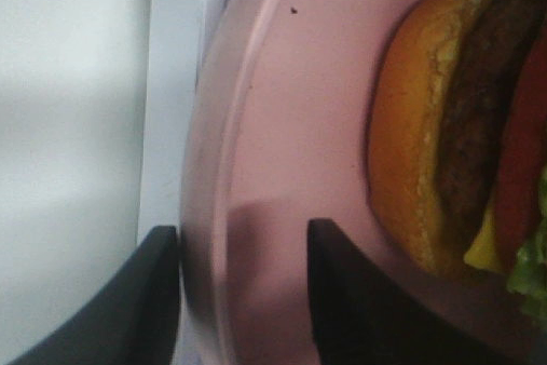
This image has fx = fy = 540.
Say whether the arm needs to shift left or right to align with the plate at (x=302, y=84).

Right.

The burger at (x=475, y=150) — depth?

6.3 inches.

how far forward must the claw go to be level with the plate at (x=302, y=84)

2.2 inches.

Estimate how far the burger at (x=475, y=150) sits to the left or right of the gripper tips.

2.8 inches to the right.

